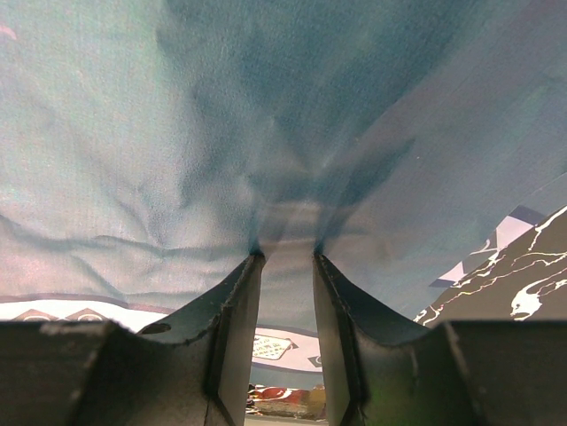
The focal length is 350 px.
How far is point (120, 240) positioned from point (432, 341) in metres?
0.125

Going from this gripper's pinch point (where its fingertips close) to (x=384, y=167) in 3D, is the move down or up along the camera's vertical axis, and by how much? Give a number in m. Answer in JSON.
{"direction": "up", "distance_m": 0.036}

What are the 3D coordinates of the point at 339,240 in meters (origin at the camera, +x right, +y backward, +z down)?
(0.021, -0.138, 0.009)

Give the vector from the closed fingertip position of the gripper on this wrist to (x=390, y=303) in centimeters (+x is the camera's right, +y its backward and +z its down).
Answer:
(5.5, -2.8, 2.5)

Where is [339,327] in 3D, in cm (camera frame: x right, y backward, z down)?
(1.2, -7.9, 2.5)

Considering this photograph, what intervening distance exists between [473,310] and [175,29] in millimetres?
190

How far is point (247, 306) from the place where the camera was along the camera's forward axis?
0.406 feet

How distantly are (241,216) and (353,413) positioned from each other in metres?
0.076

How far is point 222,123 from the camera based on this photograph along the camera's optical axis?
10.0 centimetres

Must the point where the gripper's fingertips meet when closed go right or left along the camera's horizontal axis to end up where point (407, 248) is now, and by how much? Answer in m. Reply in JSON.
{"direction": "right", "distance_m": 0.052}

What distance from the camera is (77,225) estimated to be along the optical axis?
0.416ft

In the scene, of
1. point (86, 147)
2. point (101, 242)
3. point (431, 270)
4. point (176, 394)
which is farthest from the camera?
point (431, 270)

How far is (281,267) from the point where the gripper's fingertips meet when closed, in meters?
0.003

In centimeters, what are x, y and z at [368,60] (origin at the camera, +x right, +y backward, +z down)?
(2.1, -8.9, -4.0)

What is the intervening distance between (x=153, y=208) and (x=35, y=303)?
9.6 centimetres

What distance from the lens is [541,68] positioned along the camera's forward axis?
0.298 feet

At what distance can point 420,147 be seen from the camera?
4.28 inches

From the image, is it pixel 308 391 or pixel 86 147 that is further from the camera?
pixel 308 391

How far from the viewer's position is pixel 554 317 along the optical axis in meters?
0.195

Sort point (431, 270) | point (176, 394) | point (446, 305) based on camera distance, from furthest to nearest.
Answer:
point (446, 305), point (431, 270), point (176, 394)

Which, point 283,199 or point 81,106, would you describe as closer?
point 81,106

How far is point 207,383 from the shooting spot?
0.066 metres

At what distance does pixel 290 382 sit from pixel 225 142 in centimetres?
20.3

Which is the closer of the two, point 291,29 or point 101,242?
point 291,29

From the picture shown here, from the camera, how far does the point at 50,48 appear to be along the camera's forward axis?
0.085 meters

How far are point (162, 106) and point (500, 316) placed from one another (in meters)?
0.201

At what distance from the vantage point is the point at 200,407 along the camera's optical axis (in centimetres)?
6.4
